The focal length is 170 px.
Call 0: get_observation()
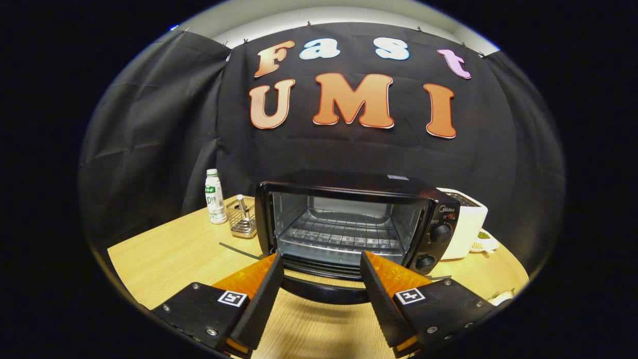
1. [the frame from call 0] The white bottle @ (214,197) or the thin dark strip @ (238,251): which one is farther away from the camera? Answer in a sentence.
The white bottle is farther.
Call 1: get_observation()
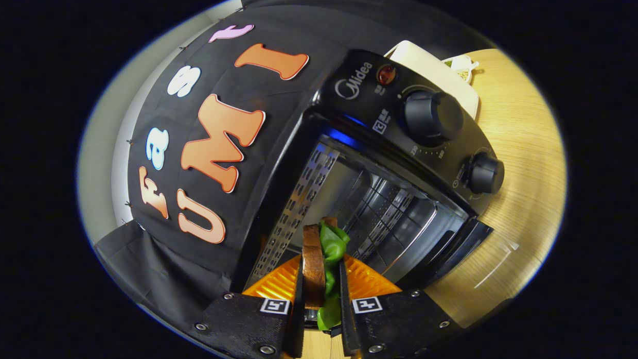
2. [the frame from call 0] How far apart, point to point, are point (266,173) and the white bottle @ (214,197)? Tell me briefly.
About 42.0cm.
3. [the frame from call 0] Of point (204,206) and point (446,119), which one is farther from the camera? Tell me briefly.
Point (204,206).
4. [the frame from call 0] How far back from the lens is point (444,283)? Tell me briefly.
About 5.6cm.
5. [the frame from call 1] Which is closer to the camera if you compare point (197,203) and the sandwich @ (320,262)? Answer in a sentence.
That's the sandwich @ (320,262).
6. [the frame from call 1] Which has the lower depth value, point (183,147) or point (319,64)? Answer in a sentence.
The closer one is point (319,64).
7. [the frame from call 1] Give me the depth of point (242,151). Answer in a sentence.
The depth is 52.8cm.
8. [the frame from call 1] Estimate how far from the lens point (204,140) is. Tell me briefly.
Roughly 51.0cm.
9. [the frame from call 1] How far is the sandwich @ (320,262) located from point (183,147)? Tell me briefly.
About 73.0cm, straight-line.
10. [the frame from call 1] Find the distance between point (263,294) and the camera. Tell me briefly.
Somewhere near 7.3cm.
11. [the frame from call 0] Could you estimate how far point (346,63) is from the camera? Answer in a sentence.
I'd estimate 60.9cm.
